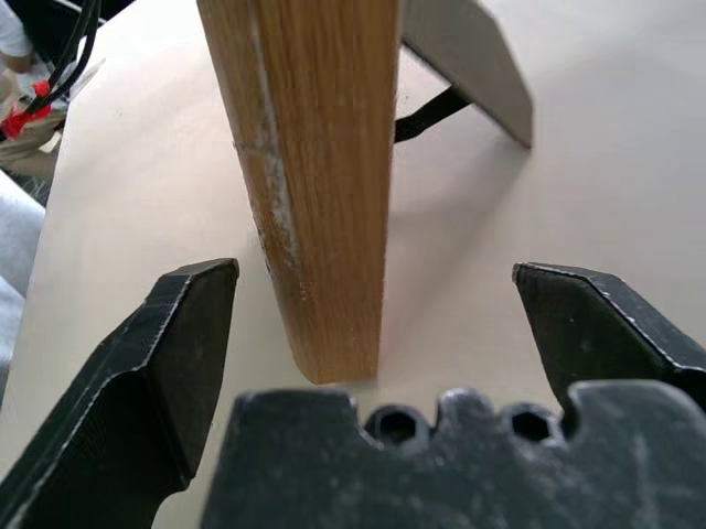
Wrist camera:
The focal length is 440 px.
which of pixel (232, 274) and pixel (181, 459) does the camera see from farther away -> pixel (232, 274)
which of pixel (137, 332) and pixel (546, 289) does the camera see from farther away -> pixel (546, 289)
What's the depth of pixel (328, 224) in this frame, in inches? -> 3.5
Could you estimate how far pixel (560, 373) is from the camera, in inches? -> 3.3
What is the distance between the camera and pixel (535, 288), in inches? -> 3.7
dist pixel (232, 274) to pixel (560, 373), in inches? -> 2.9
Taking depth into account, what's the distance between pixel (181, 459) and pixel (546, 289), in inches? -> 2.9
